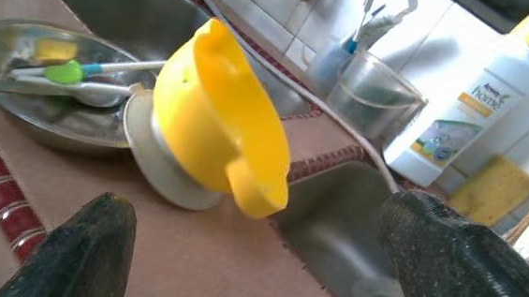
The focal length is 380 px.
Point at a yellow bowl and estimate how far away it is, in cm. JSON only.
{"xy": [216, 116], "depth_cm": 19.4}
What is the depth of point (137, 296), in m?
0.186
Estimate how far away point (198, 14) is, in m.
0.674
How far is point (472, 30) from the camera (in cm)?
49.9
